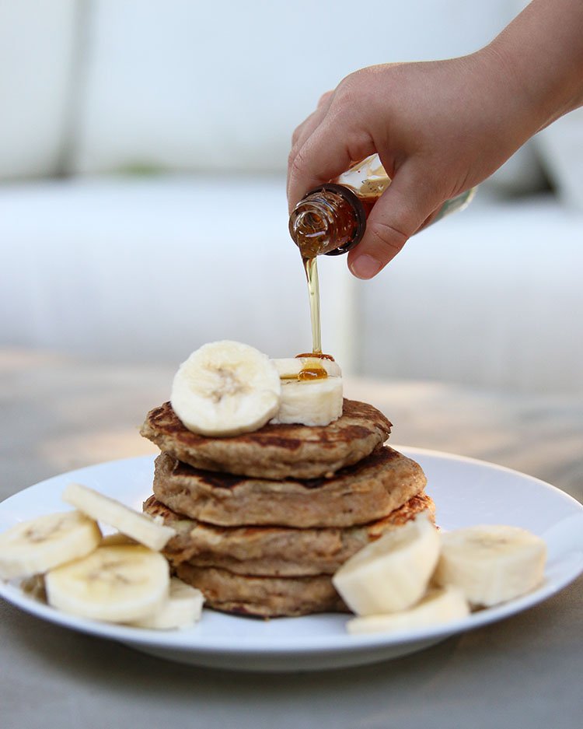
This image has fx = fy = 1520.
Tell me the distance from the camera to the point at (159, 587).
A. 5.4 inches B. 11.0 inches C. 15.6 inches D. 7.7 inches
=> C. 15.6 inches
how far is it the pancake at pixel (274, 542) to the stack of pancakes at pixel (279, 507)
Report lengths in inches.
=> 0.4 inches
What's the depth of the top pancake at pixel (275, 443) in this frame?
A. 30.7 inches B. 5.0 inches C. 9.2 inches D. 16.8 inches
=> D. 16.8 inches
